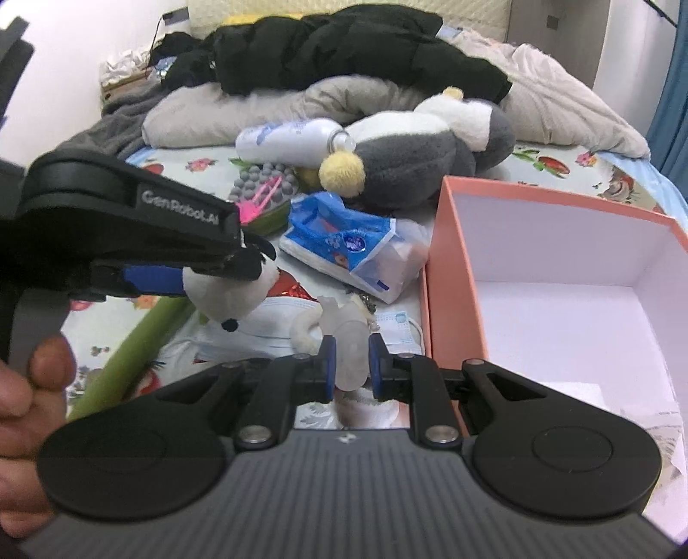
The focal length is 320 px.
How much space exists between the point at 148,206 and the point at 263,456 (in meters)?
0.077

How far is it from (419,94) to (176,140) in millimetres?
466

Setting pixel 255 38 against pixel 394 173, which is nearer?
pixel 394 173

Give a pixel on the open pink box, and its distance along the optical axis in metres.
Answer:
(447, 275), 0.215 metres

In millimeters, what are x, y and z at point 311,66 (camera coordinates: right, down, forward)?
(-71, -378, 519)

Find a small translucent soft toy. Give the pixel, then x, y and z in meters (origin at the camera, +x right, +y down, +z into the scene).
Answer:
(351, 348), at (0.001, 0.038, 0.142)

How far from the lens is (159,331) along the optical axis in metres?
0.262

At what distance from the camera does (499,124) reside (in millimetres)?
370

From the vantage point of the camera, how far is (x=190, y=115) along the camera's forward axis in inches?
21.11

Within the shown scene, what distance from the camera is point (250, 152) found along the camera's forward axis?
1.380ft

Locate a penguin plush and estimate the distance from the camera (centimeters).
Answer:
(413, 159), 31.0 centimeters

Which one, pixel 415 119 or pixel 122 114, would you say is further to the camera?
pixel 122 114

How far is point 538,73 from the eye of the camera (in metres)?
0.785

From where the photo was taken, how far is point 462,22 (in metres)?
1.338

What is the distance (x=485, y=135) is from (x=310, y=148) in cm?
22.6

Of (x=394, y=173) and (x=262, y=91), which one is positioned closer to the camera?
(x=394, y=173)

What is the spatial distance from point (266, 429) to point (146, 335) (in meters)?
0.263

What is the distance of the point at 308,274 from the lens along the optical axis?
329mm

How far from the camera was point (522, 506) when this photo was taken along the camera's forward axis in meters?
0.034

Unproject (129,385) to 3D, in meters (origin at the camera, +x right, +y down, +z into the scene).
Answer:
(-0.208, 0.113, 0.234)
